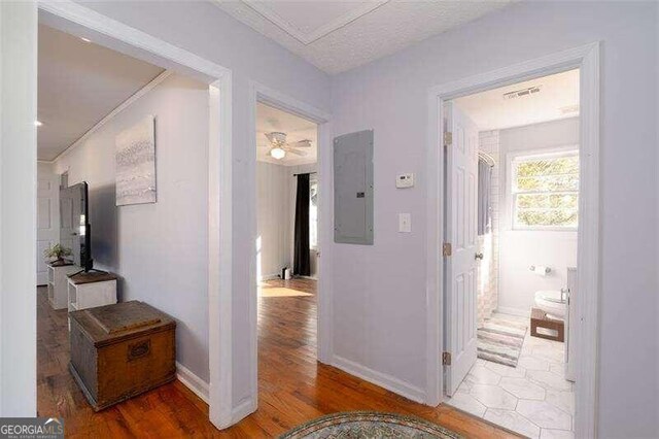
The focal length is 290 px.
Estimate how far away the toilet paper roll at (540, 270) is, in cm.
371.5
